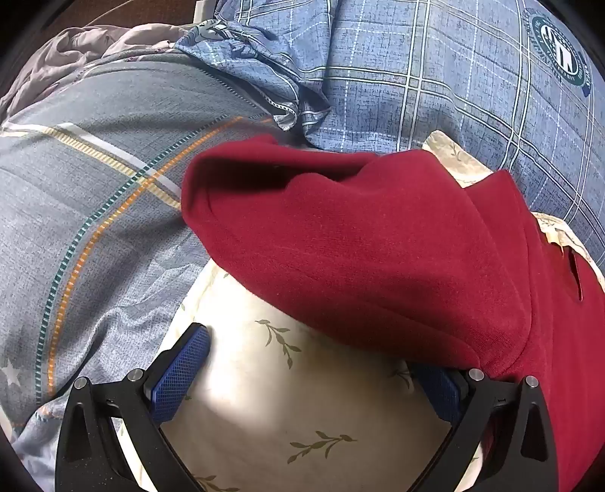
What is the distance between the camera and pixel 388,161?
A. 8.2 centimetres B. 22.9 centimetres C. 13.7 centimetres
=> C
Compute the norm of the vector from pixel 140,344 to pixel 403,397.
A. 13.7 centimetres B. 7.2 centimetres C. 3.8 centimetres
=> A
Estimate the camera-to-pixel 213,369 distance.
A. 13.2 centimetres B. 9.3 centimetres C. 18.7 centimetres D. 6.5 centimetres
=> B
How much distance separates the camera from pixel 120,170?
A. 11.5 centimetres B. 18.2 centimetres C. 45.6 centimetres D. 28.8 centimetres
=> A
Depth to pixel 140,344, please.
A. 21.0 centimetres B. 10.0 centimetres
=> B
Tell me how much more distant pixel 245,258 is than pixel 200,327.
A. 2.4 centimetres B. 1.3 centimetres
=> A
